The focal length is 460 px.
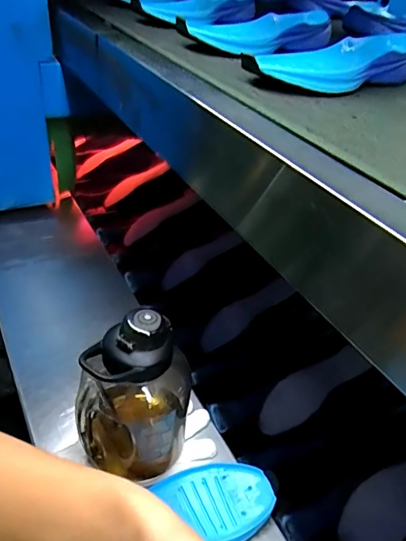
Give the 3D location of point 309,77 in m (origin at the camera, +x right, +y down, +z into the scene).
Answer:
(0.124, -0.224, 0.551)

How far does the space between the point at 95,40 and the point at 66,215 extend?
45.2 centimetres

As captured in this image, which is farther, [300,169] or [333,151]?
[333,151]

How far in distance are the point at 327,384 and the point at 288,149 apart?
17.15 inches

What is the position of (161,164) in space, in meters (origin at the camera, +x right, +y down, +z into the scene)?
(-0.106, -0.264, 1.174)

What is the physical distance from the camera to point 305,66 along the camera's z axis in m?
0.571

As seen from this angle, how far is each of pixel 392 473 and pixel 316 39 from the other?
653mm

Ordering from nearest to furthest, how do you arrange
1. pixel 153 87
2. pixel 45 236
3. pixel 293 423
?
pixel 153 87, pixel 293 423, pixel 45 236

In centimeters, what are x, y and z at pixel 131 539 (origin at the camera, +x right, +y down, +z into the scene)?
(-4.0, 15.0, 24.7)

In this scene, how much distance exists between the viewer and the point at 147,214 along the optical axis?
1083 mm

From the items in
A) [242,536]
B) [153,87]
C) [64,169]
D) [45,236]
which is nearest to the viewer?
[242,536]

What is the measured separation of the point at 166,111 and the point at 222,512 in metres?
0.487

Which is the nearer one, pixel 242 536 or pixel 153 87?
pixel 242 536

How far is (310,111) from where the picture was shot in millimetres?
500

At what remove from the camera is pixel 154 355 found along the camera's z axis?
1.572ft

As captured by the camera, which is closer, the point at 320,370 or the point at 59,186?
the point at 320,370

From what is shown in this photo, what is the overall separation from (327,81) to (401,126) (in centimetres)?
11.9

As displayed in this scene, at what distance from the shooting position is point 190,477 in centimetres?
55.5

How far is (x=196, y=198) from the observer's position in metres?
1.072

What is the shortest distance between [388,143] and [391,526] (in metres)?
0.459

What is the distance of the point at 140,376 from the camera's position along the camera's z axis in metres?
0.479

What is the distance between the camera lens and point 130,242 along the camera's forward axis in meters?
1.033

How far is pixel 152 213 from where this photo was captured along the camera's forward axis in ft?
3.556
